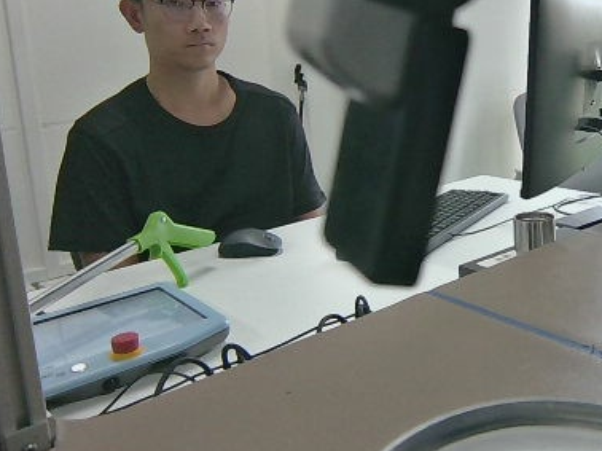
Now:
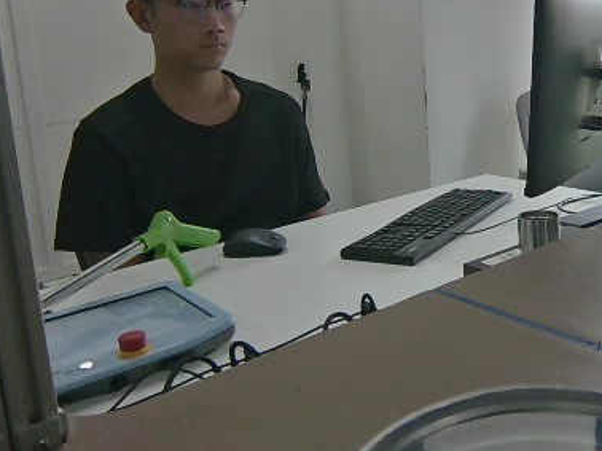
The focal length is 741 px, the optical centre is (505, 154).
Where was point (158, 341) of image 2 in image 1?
[151, 343]
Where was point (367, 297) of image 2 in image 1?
[361, 298]
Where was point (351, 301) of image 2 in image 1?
[345, 303]
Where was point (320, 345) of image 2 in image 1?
[314, 348]
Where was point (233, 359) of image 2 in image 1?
[225, 361]
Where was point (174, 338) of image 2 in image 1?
[168, 340]
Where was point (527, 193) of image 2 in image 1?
[523, 195]
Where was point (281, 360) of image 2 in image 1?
[273, 364]
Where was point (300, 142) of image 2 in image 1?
[296, 143]
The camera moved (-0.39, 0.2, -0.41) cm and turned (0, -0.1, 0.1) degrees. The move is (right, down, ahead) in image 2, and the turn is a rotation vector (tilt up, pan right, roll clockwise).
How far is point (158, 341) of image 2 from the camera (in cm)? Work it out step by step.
Same point in image 1: (151, 343)
Lens distortion: small
With the camera's turn undone = (151, 343) rotated by (0, 0.1, -0.1) degrees = (153, 343)
Shift in x = 153 − 158 = -5 px, too small to triangulate
Depth ≈ 88.3 cm
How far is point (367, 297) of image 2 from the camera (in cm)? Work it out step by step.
Same point in image 1: (361, 298)
Lens distortion: small
With the camera's turn undone = (361, 298) rotated by (0, 0.1, -0.1) degrees = (363, 298)
Shift in x = 363 − 367 = -4 px, too small to triangulate
Depth ≈ 83.9 cm
